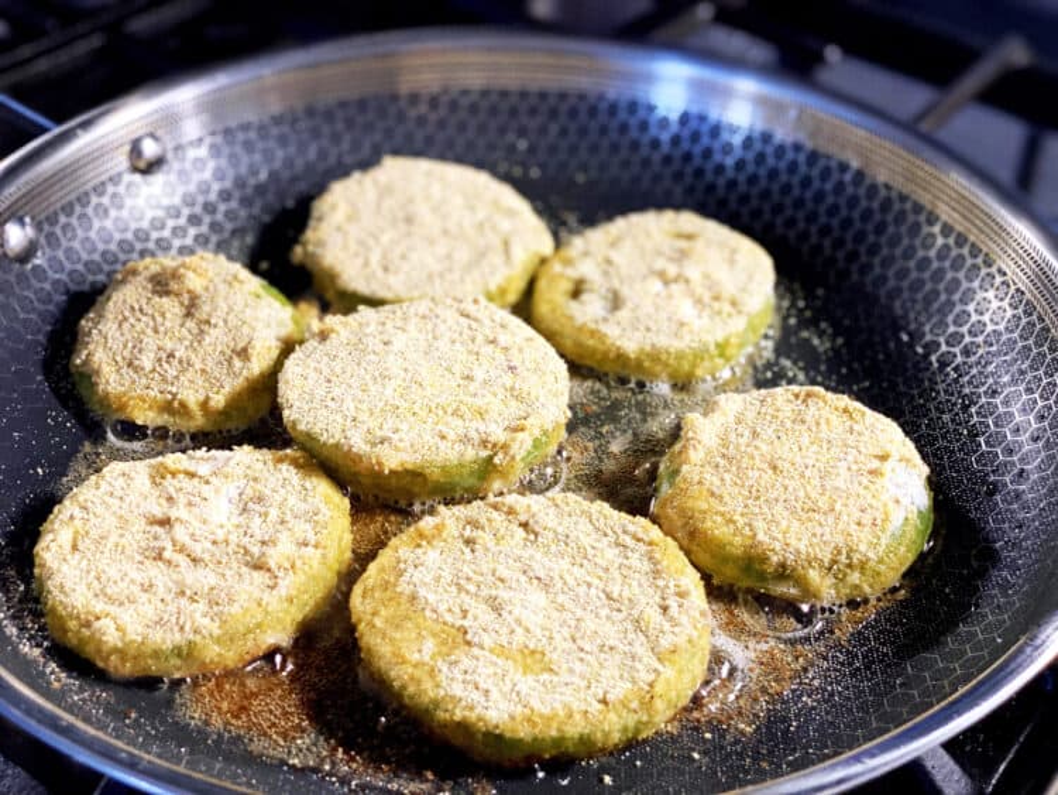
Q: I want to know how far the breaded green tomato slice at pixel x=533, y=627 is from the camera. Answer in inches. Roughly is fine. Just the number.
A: 16
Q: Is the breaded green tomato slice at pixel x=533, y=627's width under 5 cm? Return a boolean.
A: False
